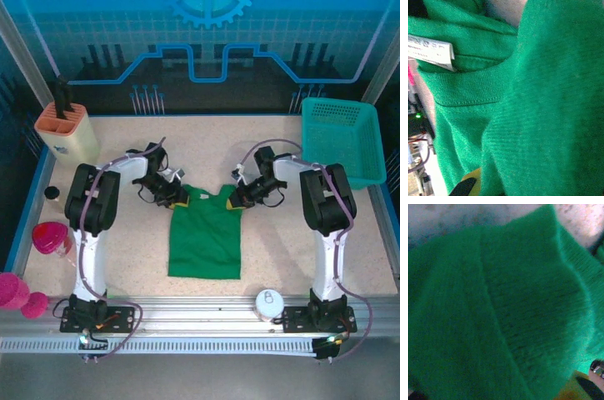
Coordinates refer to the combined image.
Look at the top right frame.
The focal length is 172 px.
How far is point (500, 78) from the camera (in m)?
0.101
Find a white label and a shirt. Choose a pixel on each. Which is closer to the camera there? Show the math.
White label: pixel (428, 51), depth: about 10.2 cm
Shirt: pixel (566, 111), depth: about 4.8 cm
Depths: 4.8 < 10.2
Closer to the camera: shirt
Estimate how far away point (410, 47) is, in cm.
10.7
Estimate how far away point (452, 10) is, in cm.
9.8
